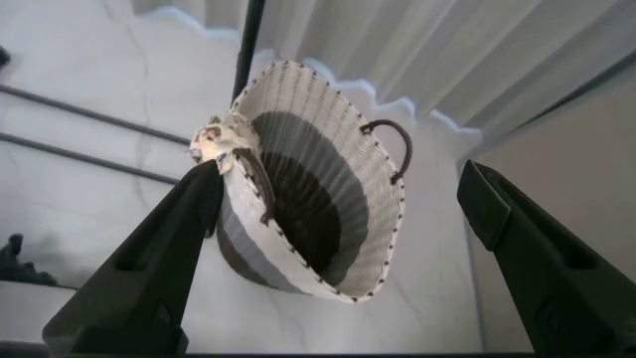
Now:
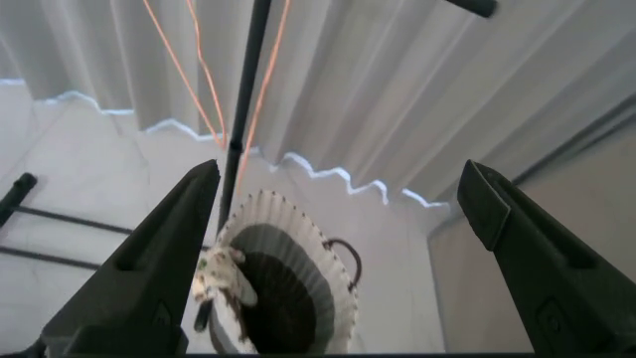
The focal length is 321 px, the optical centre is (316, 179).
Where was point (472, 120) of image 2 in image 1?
[535, 14]
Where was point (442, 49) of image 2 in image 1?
out of view
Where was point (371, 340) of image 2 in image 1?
[394, 263]
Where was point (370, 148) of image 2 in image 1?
[404, 52]
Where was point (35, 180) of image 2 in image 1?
[7, 57]
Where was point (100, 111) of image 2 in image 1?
out of view
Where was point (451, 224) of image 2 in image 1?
[482, 150]
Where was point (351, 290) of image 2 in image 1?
[395, 182]
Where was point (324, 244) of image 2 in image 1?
[363, 128]
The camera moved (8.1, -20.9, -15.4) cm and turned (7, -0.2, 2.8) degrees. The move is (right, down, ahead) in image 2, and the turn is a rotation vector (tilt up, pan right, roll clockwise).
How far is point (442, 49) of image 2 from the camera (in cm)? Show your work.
Same point in image 1: out of view, so can't triangulate
Estimated depth ≈ 97.5 cm
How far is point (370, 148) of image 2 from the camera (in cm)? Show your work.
Same point in image 1: (404, 52)
Lens distortion: small
With the camera's turn undone = (404, 52) rotated by (-7, 0.2, -2.8) degrees = (397, 91)
Disparity in y = 91 − 148 = -57 px
Pixels from centre = 91 − 179 = -88 px
Depth = (focal length × move down − pixels from centre × move ahead) ÷ disparity = (321 × (-20.9) − (-88) × (-15.4)) ÷ (-57) = (-6708.9 − 1355.2) ÷ (-57) = -8064.1 ÷ (-57) = 141.5 cm
